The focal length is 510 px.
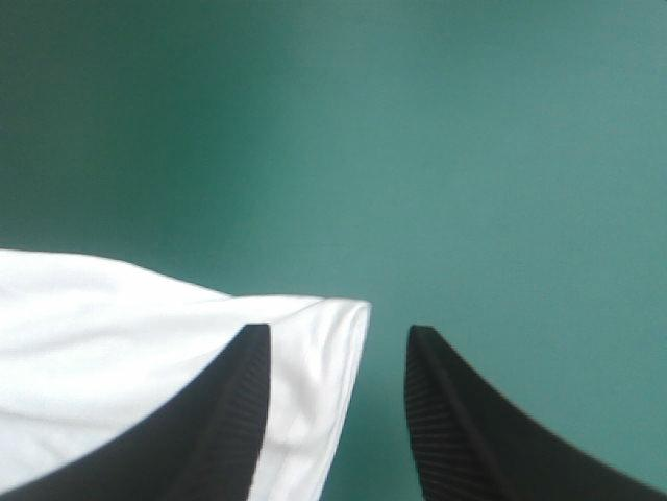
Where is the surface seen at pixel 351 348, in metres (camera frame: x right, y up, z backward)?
(0.009, -0.060, -0.251)

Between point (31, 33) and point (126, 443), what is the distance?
319mm

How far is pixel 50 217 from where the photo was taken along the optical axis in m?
0.275

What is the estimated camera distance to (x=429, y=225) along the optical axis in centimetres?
27.1

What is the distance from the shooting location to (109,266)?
0.256 m

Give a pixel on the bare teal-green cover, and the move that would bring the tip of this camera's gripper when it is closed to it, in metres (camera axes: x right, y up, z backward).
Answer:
(499, 156), offset (0.090, 0.070, -0.161)

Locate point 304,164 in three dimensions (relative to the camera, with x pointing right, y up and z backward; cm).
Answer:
(-1.5, 3.4, -28.3)

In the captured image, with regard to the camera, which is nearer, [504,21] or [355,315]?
[355,315]

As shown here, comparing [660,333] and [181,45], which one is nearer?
[660,333]

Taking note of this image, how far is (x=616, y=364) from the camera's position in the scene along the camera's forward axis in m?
0.248

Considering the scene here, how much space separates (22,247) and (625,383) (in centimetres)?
30.7

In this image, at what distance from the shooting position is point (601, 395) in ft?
0.800

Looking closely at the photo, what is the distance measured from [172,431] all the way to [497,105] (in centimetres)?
26.6

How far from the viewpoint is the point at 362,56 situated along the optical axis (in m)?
0.305

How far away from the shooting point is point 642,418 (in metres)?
0.240

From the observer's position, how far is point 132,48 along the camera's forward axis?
1.009ft

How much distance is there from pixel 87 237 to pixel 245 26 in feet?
0.501

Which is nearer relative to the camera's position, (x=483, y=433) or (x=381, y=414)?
(x=483, y=433)
